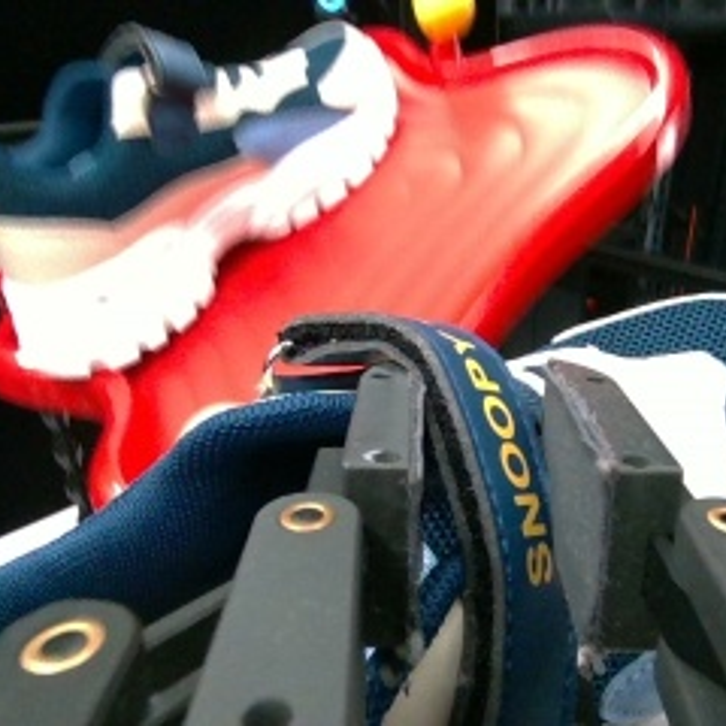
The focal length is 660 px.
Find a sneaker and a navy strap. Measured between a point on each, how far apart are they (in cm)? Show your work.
Sneaker: at (189, 158), depth ≈ 27.9 cm
Navy strap: at (518, 657), depth ≈ 8.6 cm
Offset in the image plane ≈ 16.7 cm
Depth offset = 27.9 - 8.6 = 19.3 cm
Total distance = √(offset in the image plane² + depth offset²) = √(16.7² + 19.3²) = 25.5 cm
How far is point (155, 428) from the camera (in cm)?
25.6
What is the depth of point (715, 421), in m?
0.142
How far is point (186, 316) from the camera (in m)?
0.280
